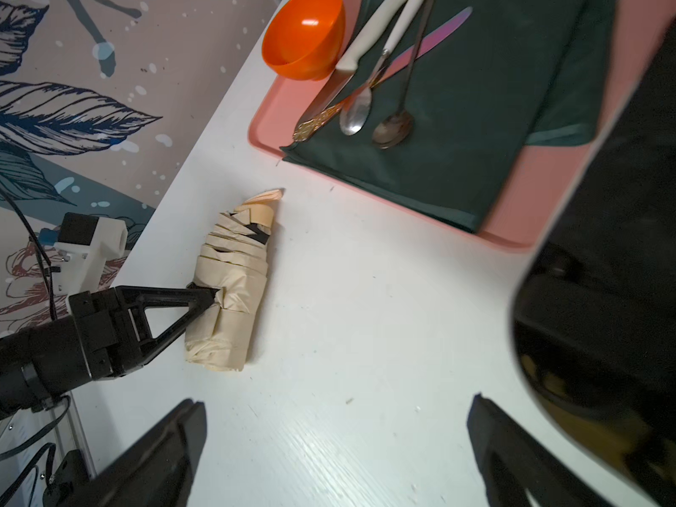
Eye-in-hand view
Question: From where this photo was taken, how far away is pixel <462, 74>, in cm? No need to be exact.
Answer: Measured from the camera, pixel <462, 74> is 28 centimeters away.

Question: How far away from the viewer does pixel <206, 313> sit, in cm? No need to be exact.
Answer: Pixel <206, 313> lies at roughly 29 centimeters from the camera.

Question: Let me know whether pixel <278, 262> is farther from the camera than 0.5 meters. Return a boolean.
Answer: false

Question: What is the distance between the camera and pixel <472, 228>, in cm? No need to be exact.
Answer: The distance between the lens and pixel <472, 228> is 23 centimeters.

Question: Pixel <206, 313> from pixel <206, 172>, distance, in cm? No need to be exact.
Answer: From pixel <206, 313> to pixel <206, 172> it is 24 centimeters.

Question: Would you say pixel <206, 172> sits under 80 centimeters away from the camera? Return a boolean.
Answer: true

